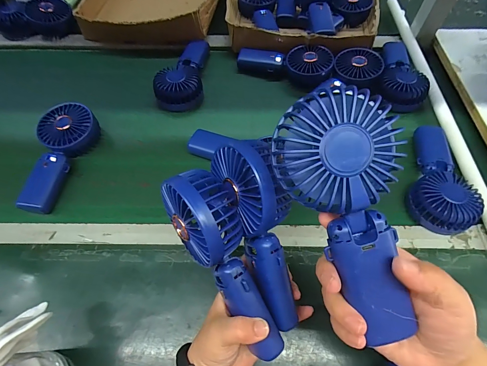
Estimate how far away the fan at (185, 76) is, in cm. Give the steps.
Opposite edges: (190, 42), (190, 110)
Real size ≈ 13.3 cm
Size in pixels = 110 - 42 = 68 px
Focal length ≈ 280 px
Depth = focal length · real size / size in pixels = 280 · 13.3 / 68 = 54.8 cm
